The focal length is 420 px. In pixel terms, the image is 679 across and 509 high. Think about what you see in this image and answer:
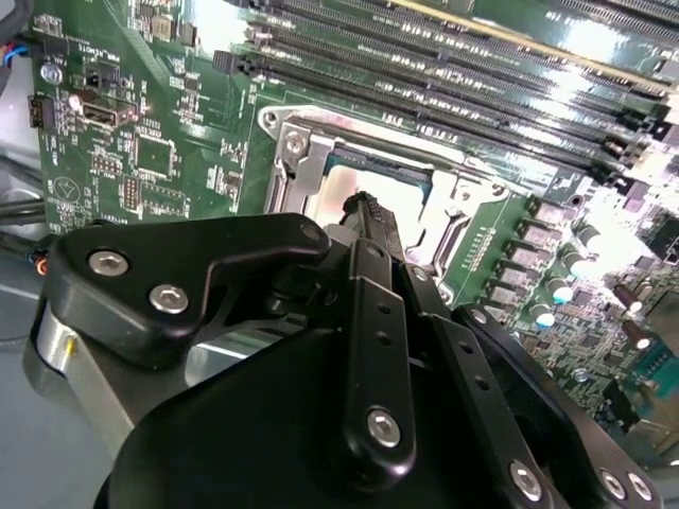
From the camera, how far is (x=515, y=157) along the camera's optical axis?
0.162 meters

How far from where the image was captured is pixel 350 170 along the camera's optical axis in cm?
16.5

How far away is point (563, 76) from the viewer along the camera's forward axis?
0.145m

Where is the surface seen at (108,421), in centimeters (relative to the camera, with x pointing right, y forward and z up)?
(-3.7, 6.7, -2.8)

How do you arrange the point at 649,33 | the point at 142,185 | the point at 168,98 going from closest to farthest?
the point at 649,33 → the point at 168,98 → the point at 142,185

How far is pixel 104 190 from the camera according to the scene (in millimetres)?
189

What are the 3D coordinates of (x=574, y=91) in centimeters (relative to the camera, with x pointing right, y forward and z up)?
(8.4, 14.7, 5.7)

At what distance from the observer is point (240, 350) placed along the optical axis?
227 mm

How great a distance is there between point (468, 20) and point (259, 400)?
137mm

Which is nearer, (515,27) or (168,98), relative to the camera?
(515,27)

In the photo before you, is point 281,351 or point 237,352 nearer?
point 281,351

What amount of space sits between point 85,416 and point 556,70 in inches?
6.64

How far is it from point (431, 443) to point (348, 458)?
22 mm

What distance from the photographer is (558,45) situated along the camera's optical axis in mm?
142

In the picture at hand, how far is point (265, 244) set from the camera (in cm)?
10.1

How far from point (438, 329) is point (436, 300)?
21 mm

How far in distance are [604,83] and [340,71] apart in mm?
93

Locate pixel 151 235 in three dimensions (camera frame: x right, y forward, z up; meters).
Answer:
(-0.038, 0.085, 0.003)

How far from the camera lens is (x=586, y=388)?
0.216 m

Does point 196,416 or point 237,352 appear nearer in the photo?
point 196,416

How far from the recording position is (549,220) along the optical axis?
167 mm

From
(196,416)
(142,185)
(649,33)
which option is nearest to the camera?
(196,416)

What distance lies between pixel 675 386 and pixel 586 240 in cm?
9.1
